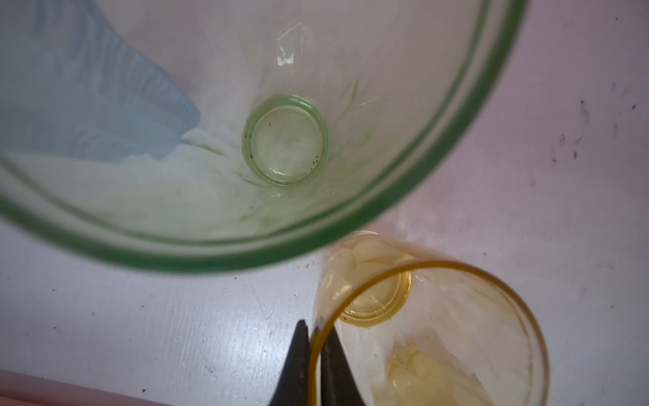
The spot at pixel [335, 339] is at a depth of 8cm.
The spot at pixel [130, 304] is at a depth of 17cm.
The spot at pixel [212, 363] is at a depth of 17cm.
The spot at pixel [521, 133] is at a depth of 17cm.
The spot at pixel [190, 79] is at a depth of 16cm.
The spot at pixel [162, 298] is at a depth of 17cm.
